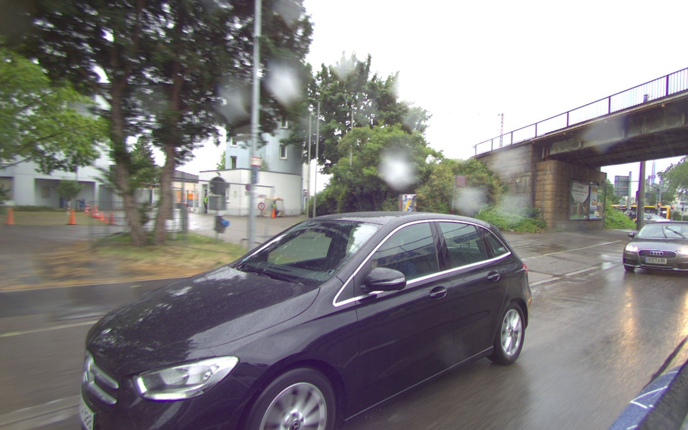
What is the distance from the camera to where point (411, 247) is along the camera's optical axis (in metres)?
3.55

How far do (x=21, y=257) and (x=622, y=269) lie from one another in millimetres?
15212

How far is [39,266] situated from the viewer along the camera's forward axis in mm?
7238

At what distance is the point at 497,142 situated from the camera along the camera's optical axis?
105 ft

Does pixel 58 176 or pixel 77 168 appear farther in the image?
pixel 58 176

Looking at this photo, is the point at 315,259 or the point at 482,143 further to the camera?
the point at 482,143

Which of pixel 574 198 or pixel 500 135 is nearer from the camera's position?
pixel 574 198

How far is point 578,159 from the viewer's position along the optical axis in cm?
2897

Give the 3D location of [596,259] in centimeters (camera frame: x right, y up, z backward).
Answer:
(858, -145, -1289)

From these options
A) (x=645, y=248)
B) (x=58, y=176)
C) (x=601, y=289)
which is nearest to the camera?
(x=601, y=289)

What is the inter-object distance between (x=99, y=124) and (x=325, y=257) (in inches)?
328

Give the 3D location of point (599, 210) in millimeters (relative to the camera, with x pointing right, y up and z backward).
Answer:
(20200, 317, -29986)

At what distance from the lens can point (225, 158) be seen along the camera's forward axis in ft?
128

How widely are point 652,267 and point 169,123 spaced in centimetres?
1324

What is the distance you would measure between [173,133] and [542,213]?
80.1 feet

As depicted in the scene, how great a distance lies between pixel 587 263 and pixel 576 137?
1518 cm

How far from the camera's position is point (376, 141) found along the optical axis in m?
19.7

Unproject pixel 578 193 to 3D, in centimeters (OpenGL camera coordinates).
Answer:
(1658, 145, -2685)

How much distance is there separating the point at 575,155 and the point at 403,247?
91.9 feet

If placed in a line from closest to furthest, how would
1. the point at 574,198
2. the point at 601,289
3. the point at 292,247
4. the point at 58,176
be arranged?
the point at 292,247
the point at 601,289
the point at 574,198
the point at 58,176

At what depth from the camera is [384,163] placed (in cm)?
2041

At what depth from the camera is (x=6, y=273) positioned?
263 inches

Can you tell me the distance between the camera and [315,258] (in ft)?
13.3
